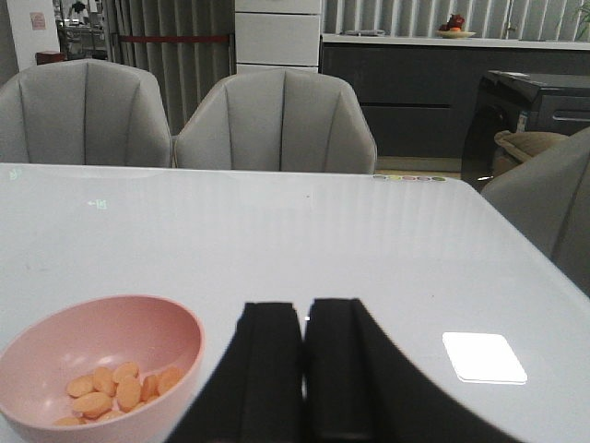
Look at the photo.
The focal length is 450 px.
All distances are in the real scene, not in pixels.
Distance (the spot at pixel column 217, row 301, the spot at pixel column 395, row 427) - 16.3 inches.
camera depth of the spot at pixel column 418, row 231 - 25.5 inches.
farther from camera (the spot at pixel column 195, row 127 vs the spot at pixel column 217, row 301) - The spot at pixel column 195, row 127.
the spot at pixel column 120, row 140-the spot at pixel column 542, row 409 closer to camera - The spot at pixel column 542, row 409.
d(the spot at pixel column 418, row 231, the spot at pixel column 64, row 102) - 37.4 inches.
